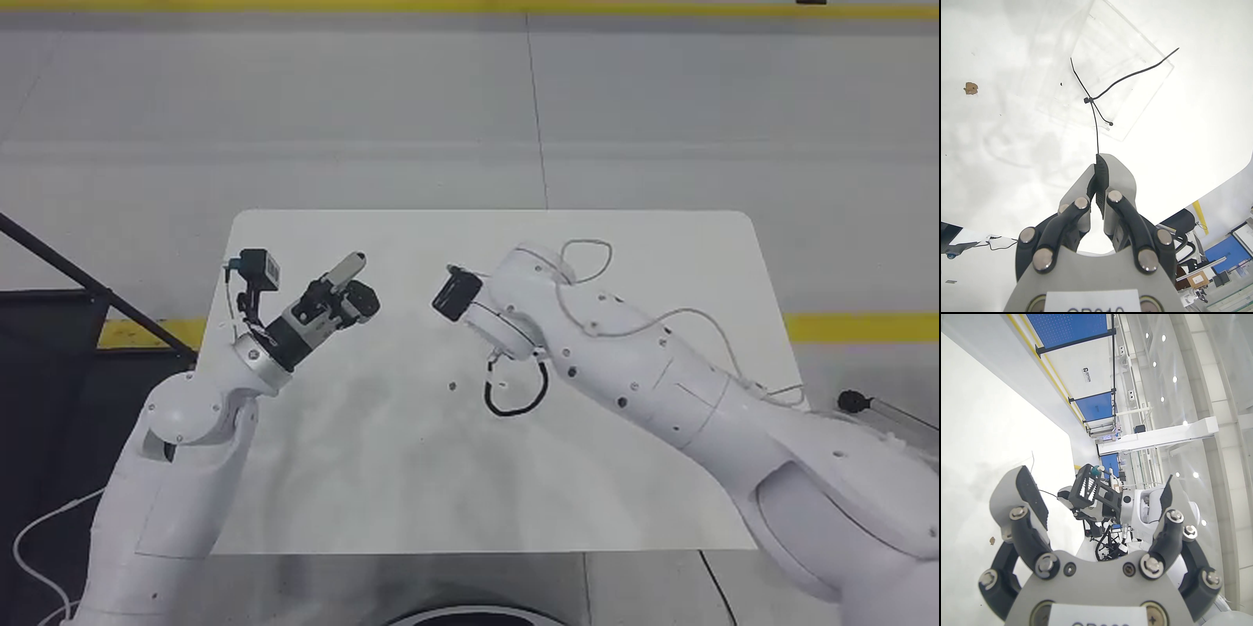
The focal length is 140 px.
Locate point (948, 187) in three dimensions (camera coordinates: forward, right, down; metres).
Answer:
(0.197, -0.211, 0.045)

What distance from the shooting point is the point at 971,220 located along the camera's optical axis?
245 millimetres

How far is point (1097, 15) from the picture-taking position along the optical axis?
130mm

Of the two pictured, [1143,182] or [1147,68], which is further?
[1143,182]

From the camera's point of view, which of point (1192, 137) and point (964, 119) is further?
point (1192, 137)

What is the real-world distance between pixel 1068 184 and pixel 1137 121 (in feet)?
0.528

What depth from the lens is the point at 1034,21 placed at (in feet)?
0.402

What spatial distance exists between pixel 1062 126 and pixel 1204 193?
0.492 metres

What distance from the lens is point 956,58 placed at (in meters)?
0.123

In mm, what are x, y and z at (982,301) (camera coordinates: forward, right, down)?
(2258, -1967, 2492)

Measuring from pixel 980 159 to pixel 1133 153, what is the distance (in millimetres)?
229

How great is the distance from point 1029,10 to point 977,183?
0.223m

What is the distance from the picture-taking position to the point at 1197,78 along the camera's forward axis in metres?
0.197

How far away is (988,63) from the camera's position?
0.435ft

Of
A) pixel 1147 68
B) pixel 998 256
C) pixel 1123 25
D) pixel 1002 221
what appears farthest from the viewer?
pixel 998 256

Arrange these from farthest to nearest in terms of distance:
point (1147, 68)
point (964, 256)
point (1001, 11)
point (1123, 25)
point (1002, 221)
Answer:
1. point (964, 256)
2. point (1002, 221)
3. point (1147, 68)
4. point (1123, 25)
5. point (1001, 11)

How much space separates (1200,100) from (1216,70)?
0.157 feet

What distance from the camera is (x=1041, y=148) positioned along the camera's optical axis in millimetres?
204

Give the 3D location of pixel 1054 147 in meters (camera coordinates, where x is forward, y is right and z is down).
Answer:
(0.208, -0.063, -0.010)

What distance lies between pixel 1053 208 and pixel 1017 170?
0.115 metres

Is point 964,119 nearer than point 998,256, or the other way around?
point 964,119

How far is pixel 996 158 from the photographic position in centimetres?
19.4

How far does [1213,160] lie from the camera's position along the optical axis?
341mm
